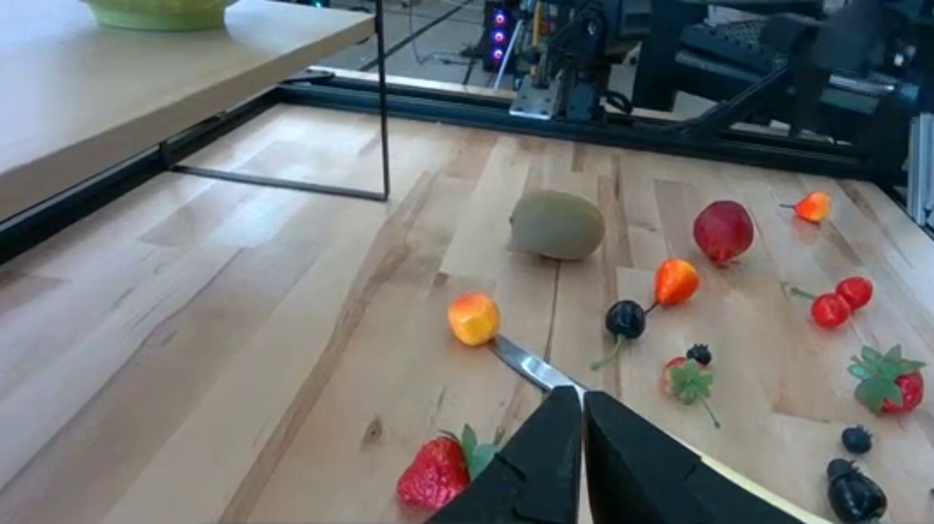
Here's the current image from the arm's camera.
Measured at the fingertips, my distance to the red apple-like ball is 0.373 m.
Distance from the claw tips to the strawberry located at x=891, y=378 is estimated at 0.292 m.
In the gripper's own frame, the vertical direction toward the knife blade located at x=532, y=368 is down.
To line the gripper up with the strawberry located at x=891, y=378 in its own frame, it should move 0.199 m right and 0.089 m down.
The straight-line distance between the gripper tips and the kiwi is 0.319 m.
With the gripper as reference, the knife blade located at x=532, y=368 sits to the left.
